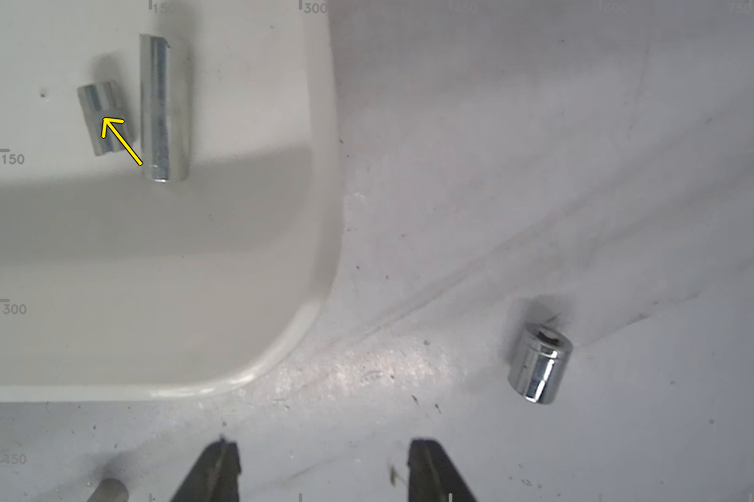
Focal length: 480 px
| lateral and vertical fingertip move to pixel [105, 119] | 8.5 cm to the left / 2.9 cm up |
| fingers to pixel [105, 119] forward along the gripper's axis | 11.4 cm |
